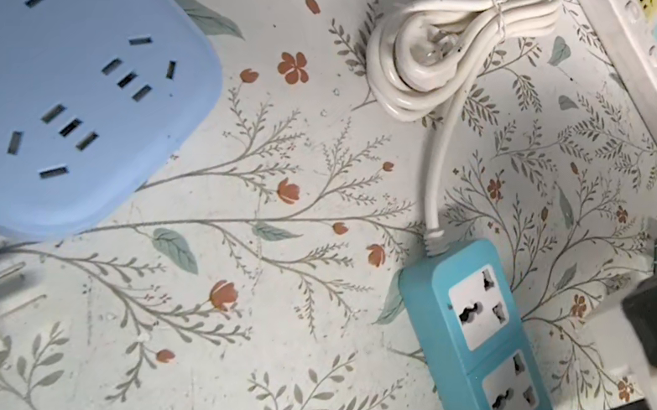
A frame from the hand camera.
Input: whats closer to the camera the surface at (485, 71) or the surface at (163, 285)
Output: The surface at (163, 285).
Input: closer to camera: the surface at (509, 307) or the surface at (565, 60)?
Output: The surface at (509, 307).
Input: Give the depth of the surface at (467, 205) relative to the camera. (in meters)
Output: About 0.346 meters.
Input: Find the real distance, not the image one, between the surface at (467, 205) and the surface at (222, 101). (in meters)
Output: About 0.149 meters.
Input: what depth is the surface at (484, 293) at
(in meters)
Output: About 0.304 meters.
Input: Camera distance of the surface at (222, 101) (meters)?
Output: About 0.292 meters.
